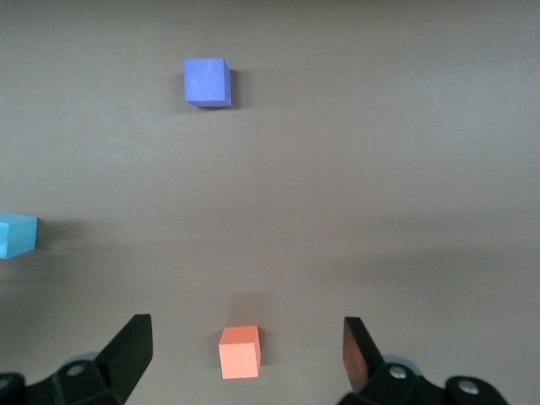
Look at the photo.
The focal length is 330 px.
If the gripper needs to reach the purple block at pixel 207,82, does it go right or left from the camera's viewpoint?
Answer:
left
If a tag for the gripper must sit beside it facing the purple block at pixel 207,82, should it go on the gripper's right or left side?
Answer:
left
